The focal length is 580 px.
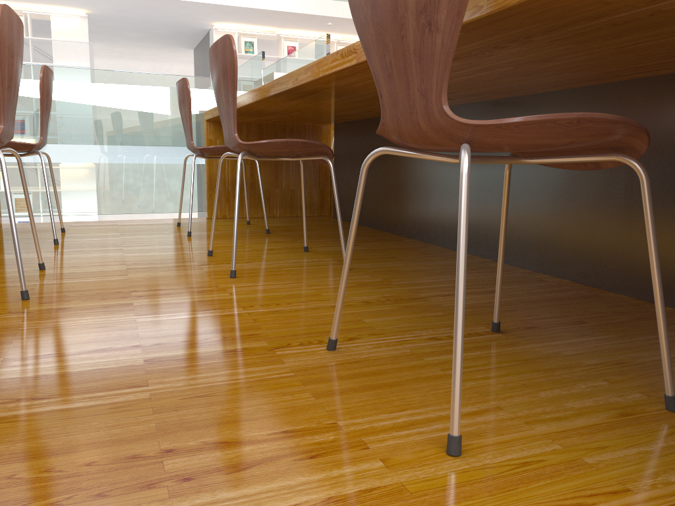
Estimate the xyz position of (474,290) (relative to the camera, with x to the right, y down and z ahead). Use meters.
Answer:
(0.37, 0.10, 1.59)

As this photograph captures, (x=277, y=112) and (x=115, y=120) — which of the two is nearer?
(x=277, y=112)

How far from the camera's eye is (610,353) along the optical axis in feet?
3.51

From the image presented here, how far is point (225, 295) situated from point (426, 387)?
0.73 metres

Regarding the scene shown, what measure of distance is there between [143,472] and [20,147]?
2.01m

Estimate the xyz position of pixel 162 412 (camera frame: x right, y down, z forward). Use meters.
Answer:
(-0.24, 0.22, 0.80)

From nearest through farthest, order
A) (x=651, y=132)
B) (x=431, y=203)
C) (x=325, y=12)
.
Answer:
(x=651, y=132)
(x=431, y=203)
(x=325, y=12)

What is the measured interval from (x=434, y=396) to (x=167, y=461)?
0.39m

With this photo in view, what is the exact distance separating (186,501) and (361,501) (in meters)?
0.18

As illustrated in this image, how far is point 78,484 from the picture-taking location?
0.62 metres

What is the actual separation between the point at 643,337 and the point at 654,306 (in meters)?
0.31

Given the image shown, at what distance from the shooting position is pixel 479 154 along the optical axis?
2.11 m

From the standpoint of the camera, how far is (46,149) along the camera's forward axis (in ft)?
9.91

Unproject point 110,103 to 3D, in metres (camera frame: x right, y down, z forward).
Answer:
(-1.21, -0.80, 3.12)

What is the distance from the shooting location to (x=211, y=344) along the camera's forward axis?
1.09 m

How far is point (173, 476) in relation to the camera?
638 mm

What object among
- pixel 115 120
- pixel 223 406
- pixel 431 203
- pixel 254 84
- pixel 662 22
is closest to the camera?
pixel 223 406

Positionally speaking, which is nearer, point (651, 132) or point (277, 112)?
point (651, 132)

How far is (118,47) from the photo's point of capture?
10.7 meters

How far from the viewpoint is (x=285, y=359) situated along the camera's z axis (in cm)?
102

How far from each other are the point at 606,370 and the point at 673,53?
0.64m

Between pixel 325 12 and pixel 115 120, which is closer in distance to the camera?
pixel 115 120

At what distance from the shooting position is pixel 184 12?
8.05 m
